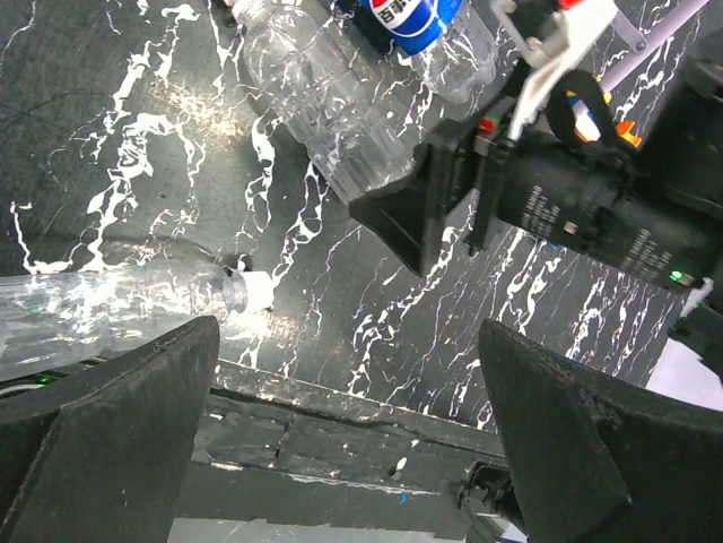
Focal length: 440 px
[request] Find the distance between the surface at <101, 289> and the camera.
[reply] 27.9cm.
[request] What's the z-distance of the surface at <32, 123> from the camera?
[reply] 27.6cm.
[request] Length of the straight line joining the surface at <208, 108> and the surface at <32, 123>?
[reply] 11.1cm.
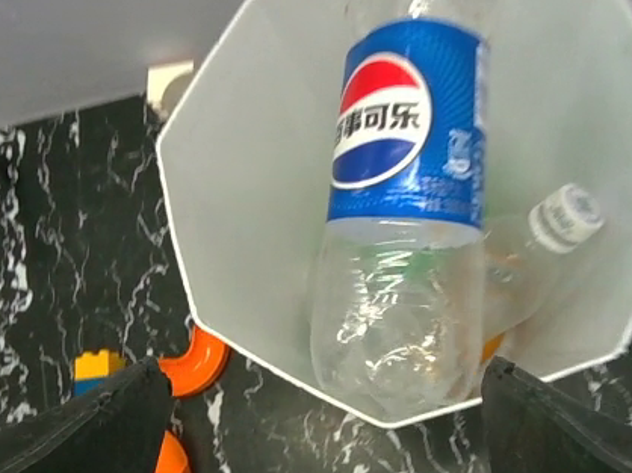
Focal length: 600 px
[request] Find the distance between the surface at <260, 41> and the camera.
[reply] 29.7cm.
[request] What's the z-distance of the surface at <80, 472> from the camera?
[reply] 9.5cm.
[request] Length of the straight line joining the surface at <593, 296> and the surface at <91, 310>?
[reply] 45.6cm.
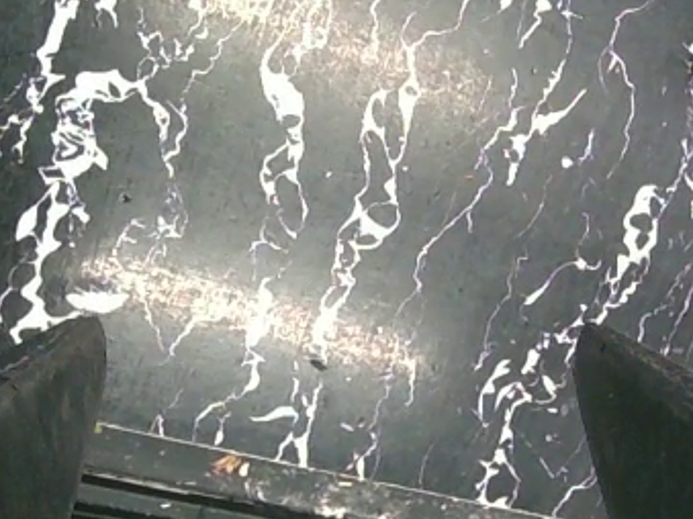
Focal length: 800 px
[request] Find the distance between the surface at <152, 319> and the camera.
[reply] 37.6cm.
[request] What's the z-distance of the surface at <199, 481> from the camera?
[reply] 40.7cm.
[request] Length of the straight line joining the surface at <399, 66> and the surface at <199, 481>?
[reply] 22.9cm.
